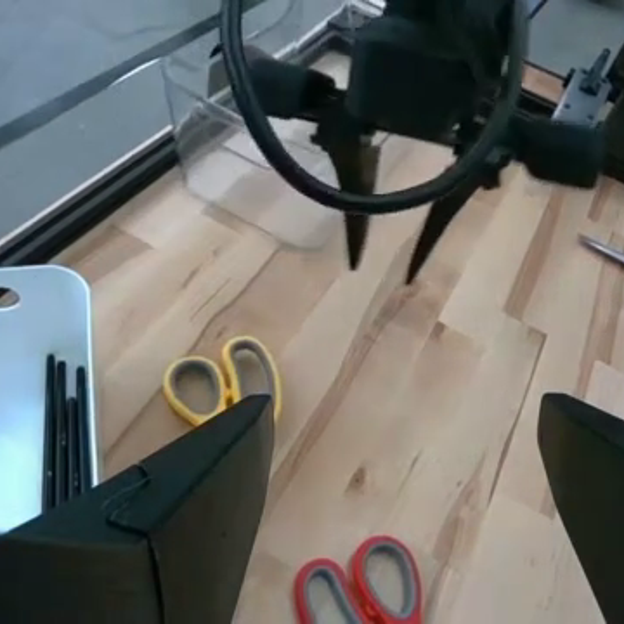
Which way should the wrist camera pan, right or left, to bring the yellow scissors @ (207,389) to the middle of the image?
left
In a right-to-left scan of the image, is the yellow scissors @ (207,389) met after or before the midpoint?
after
